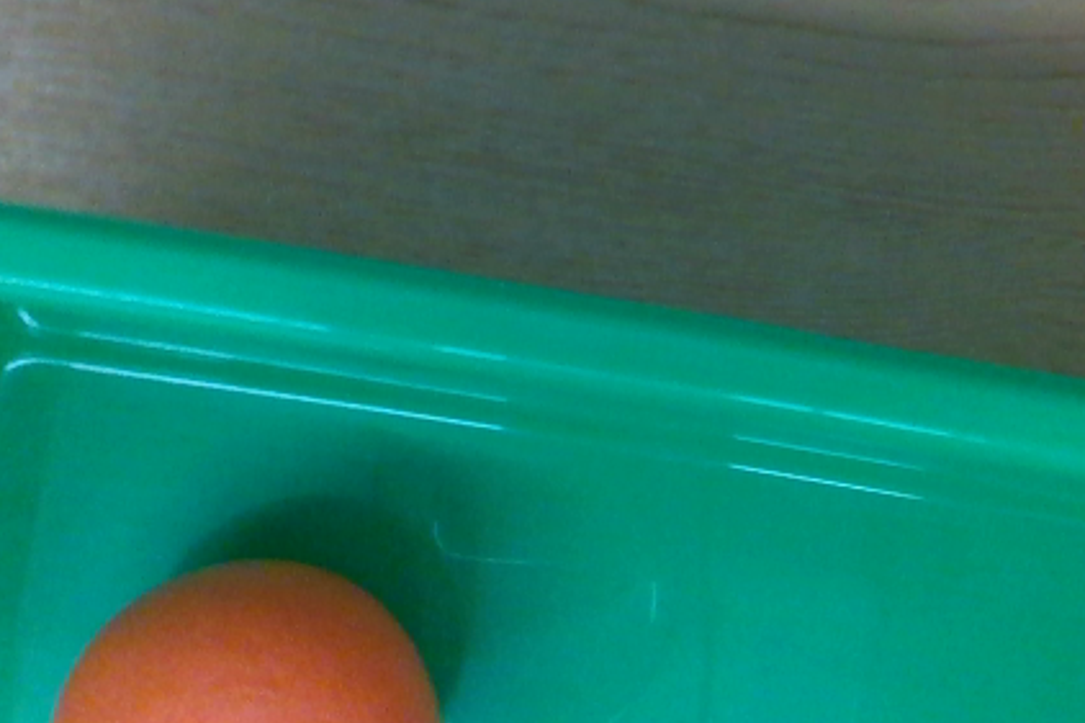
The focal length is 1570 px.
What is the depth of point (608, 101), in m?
0.349
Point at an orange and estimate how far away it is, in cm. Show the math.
Pixel: (253, 688)
Edge pixels: (65, 688), (430, 688)
Apparent span = 430 − 65 = 365 px
True span ≈ 6.6 cm
Depth = focal length × true span / apparent span = 1570 × 6.6 / 365 = 28.4 cm
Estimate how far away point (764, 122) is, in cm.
35.0
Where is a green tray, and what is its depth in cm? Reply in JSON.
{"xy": [705, 564], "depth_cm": 34.5}
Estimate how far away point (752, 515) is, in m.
0.346
